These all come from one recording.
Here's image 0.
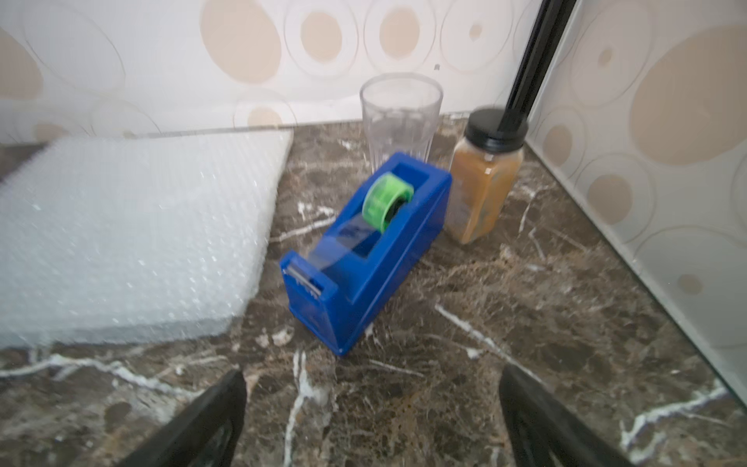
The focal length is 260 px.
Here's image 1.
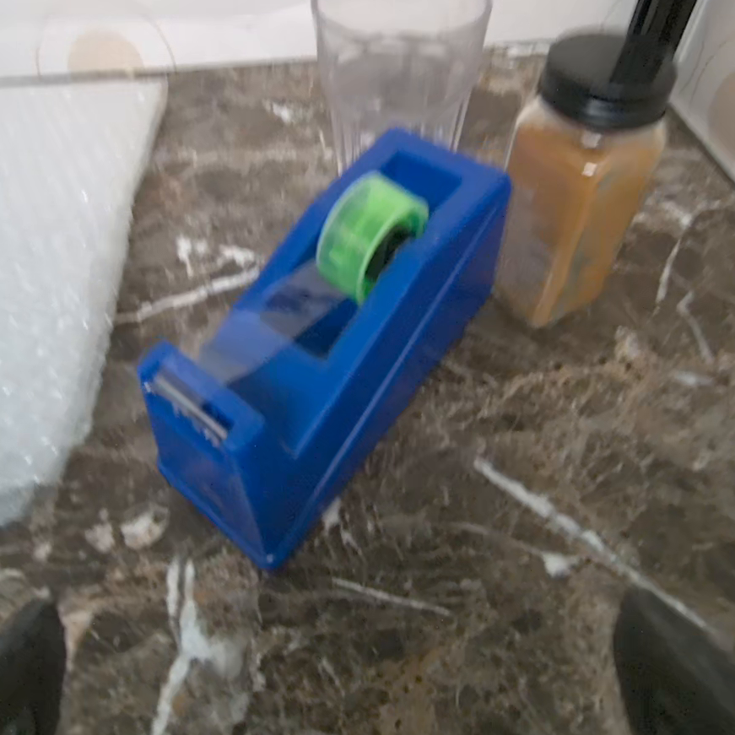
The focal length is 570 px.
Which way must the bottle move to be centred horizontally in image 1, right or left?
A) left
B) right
A) left
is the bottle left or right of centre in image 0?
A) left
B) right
B) right
